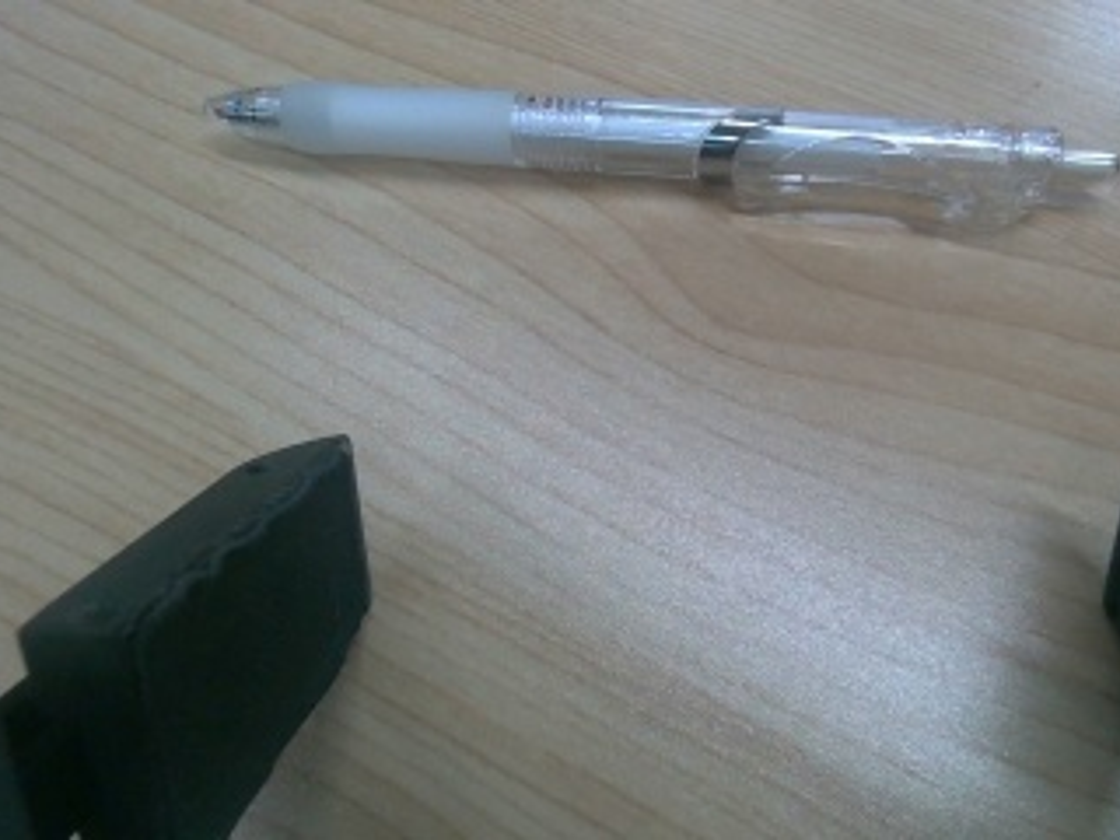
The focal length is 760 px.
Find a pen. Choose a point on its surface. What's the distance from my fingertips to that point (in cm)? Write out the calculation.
Where the fingertips would meet: at (727, 463), depth ≈ 11.2 cm
Pen: at (953, 176), depth ≈ 12.0 cm
Ahead = object depth - fingertip depth = 12.0 - 11.2 = 0.8 cm
Right of the fingertips ≈ 3.6 cm
Down from the fingertips ≈ -4.5 cm
Distance = √(ahead² + right² + down²) = √(0.8² + 3.6² + (-4.5)²) = 5.8 cm
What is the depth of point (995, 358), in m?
0.11
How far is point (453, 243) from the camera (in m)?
0.12
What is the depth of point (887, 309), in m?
0.12
